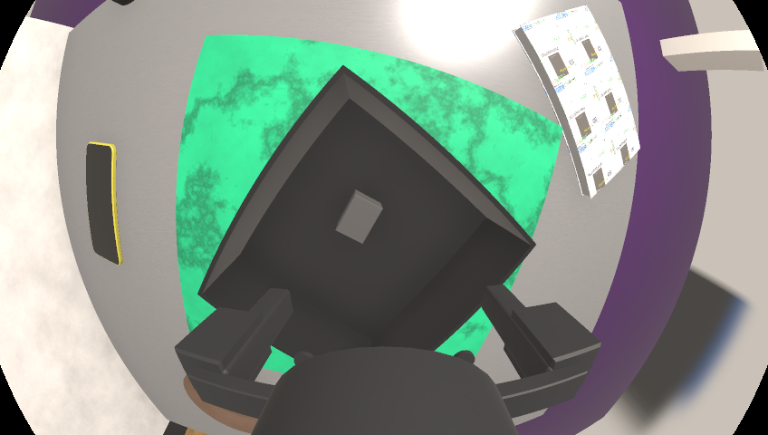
Gripper fingertips — closer to the phone or the block?
(A) the block (B) the phone
(A)
Using the camera on the wrist, should the hand be nudged up or down to point right at the book?
(A) up (B) down
(A)
fingertips to the bin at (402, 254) under 27 cm?
(A) Yes (B) No
(A)
Forward distance along the gripper's pointing direction, fingertips to the book?
(A) 11 cm (B) 5 cm
(A)
lateral offset of the book from the gripper fingers?
(A) 21 cm left (B) 21 cm right
(B)
Left/right offset of the spot at (449, 29) with respect to the end effector?
(A) 6 cm right (B) 6 cm left
(A)
Do the fingers need to come up or go down in the wrist cam's view to aim at the spot at (210, 307)?
(A) up (B) down
(B)
